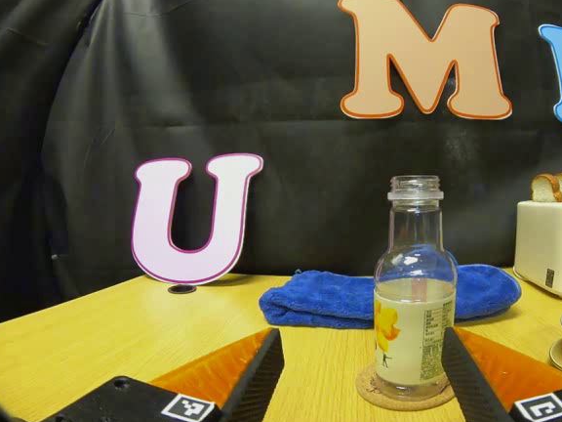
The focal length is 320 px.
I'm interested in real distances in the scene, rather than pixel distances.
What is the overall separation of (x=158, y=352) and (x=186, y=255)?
309 millimetres

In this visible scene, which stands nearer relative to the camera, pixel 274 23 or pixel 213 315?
pixel 213 315

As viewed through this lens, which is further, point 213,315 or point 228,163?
point 228,163

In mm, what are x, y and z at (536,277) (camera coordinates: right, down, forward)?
(416, 139, 385)

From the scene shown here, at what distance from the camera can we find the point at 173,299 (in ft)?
1.63

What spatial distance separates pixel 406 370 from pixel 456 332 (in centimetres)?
8.9

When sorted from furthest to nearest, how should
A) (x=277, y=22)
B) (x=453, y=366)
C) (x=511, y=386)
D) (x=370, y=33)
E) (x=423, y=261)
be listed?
(x=277, y=22) → (x=370, y=33) → (x=423, y=261) → (x=453, y=366) → (x=511, y=386)

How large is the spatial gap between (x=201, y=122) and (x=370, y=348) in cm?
58.0

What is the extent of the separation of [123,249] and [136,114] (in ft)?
1.14

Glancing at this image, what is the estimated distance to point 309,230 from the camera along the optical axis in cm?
62.3

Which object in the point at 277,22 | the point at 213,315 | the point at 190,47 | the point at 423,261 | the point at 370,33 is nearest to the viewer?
the point at 423,261

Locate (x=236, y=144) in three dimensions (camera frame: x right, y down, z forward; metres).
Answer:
(-0.097, -0.154, 0.633)

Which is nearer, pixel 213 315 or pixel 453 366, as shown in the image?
pixel 453 366

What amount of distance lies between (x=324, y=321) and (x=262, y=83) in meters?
0.51

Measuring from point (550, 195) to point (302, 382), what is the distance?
495mm

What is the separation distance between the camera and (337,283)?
18.02 inches

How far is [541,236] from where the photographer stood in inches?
14.87

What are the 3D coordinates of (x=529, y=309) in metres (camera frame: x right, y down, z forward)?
(0.332, 0.167, 0.315)

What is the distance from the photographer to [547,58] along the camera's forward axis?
1.412ft

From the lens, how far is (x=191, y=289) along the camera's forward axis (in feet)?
1.81

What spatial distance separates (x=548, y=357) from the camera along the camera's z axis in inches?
7.44

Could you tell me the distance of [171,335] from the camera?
0.35 meters

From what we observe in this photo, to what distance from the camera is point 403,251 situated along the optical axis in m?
0.19
